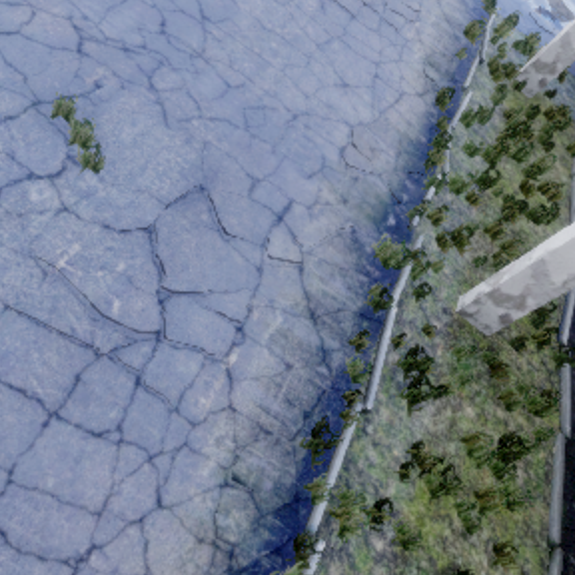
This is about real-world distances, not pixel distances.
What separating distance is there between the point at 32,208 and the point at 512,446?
246 inches

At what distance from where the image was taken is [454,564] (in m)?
7.49

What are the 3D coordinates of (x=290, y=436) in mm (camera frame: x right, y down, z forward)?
(48, 1485, 7157)

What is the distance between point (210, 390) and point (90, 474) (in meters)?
1.39

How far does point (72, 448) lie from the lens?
6.06m

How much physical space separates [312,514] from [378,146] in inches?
223

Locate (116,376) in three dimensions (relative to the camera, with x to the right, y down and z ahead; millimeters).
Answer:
(-1630, 784, 6506)

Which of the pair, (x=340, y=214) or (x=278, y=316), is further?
(x=340, y=214)

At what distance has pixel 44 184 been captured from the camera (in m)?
6.96

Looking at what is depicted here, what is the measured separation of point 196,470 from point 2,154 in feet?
12.6

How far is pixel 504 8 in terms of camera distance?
1539 centimetres

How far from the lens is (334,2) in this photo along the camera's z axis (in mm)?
11497

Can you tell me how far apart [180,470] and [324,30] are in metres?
7.88

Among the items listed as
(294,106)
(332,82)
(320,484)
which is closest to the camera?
(320,484)

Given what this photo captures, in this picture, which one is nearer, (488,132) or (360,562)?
(360,562)

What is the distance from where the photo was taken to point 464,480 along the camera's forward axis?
8.04 metres

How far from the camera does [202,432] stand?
6702mm

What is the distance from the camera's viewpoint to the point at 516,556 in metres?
7.52

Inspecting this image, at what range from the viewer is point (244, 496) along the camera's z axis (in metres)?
6.65

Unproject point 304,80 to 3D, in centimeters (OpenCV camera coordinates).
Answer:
(28, -339, 996)

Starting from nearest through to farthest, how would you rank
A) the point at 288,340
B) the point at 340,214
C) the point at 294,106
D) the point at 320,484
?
the point at 320,484 < the point at 288,340 < the point at 340,214 < the point at 294,106

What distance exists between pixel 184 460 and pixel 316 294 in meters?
2.61

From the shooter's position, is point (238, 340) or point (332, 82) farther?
point (332, 82)
